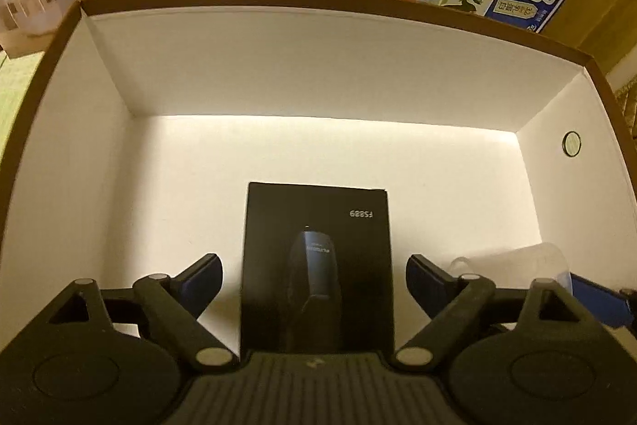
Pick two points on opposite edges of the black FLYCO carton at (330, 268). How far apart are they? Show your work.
Real span ≈ 7.7 cm
Edges: (242, 268), (391, 269)
Span in pixels = √((391 − 242)² + (269 − 268)²) = 149 px
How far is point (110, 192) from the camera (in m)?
0.198
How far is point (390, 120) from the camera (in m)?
0.261
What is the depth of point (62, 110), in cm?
13.7
